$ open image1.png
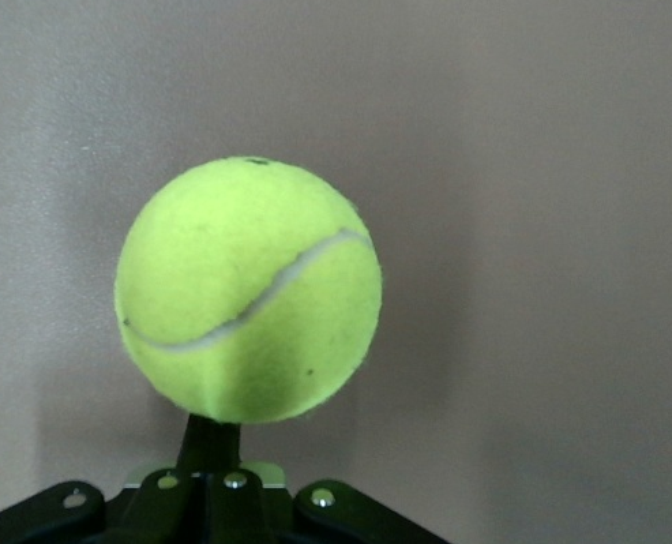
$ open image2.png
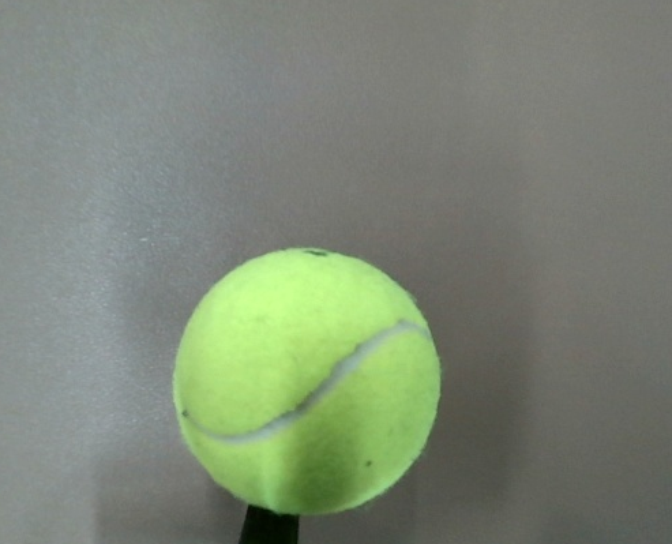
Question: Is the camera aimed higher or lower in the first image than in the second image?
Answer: lower

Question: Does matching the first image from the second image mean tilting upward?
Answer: no

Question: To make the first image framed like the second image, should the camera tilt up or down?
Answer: up

